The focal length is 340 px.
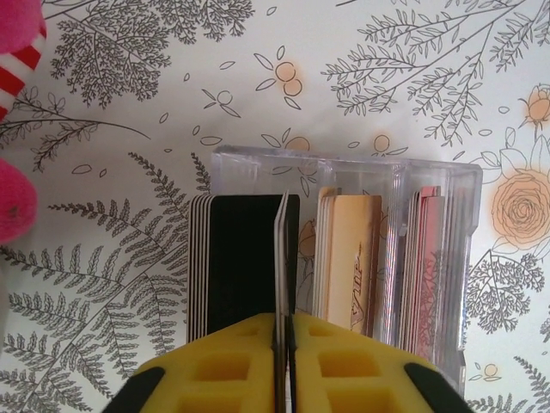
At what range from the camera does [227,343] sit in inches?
2.89

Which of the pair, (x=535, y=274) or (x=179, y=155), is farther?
(x=535, y=274)

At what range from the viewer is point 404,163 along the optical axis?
0.166m

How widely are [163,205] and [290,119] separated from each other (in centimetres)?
7.3

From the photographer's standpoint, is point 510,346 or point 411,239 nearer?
point 411,239

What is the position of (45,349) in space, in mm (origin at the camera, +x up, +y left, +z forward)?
(-67, 109, 156)

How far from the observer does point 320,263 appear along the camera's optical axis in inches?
3.86

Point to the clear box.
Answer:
(344, 171)

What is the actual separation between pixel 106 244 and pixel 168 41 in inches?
3.86

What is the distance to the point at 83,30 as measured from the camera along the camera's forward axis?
14.8 centimetres

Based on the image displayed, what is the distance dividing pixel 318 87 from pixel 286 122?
0.023 m

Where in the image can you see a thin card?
(282, 249)

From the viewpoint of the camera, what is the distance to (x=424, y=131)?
170 mm

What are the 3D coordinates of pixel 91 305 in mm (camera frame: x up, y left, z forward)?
(-46, 88, 157)

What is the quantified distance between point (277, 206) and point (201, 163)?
0.076 m

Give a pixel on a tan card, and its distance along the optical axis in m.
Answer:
(351,259), 0.117 m

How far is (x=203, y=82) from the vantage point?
0.155 m

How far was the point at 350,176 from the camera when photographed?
0.537 ft

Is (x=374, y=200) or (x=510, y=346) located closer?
(x=374, y=200)

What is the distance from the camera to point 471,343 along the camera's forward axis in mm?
182
